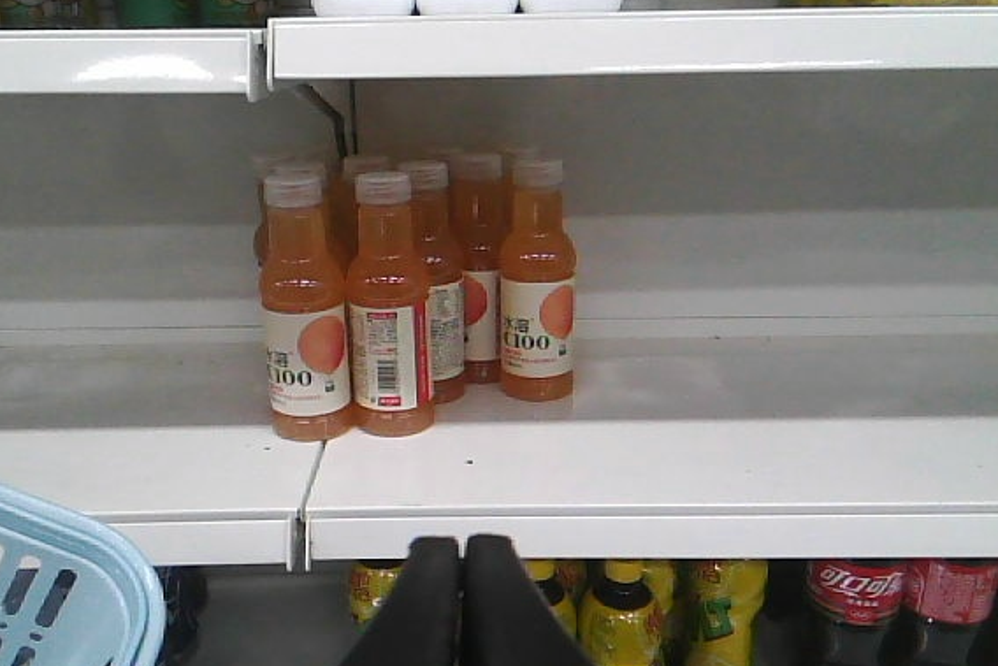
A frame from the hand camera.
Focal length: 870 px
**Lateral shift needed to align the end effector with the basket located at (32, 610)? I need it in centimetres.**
left by 18.3

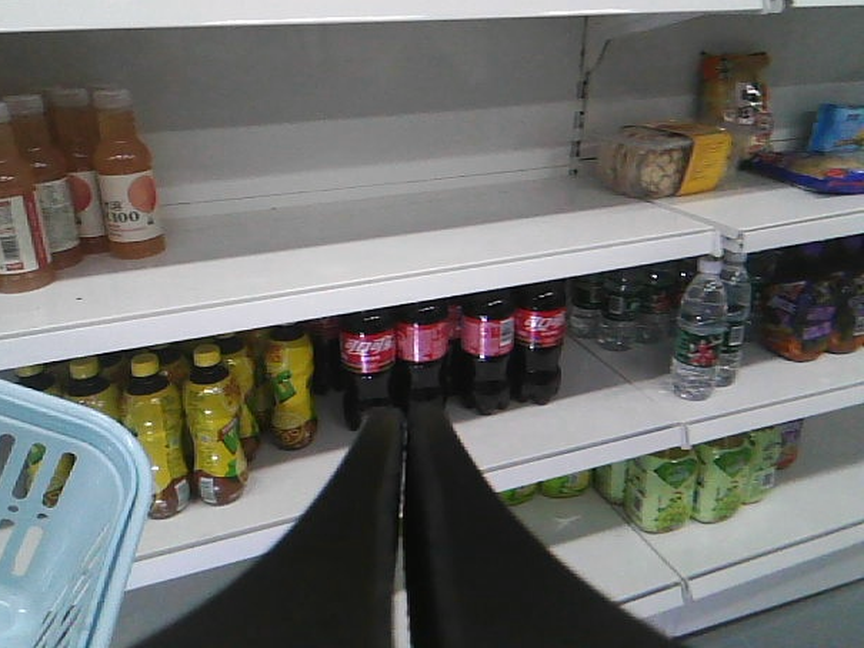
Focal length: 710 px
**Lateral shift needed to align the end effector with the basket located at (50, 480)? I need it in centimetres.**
left by 18.8

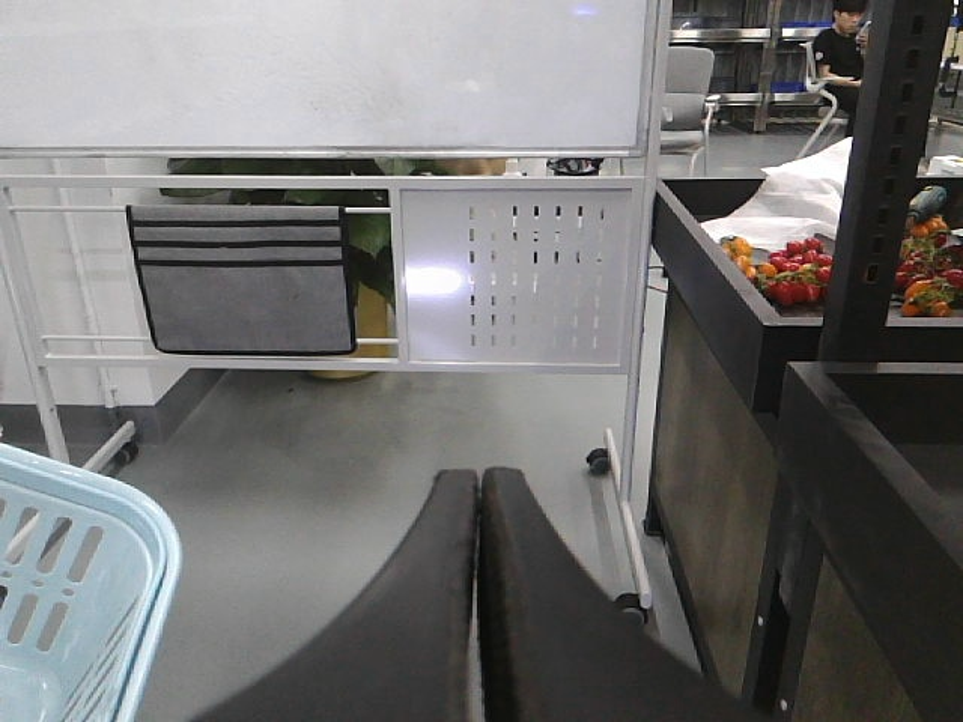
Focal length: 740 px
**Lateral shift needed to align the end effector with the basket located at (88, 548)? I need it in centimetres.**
left by 21.4

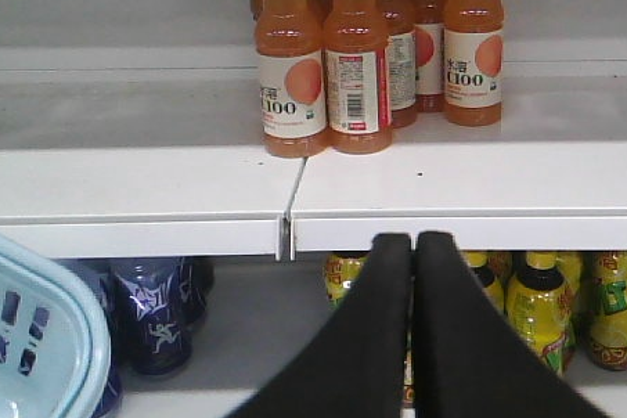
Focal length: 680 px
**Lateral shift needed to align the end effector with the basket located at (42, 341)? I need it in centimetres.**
left by 18.8

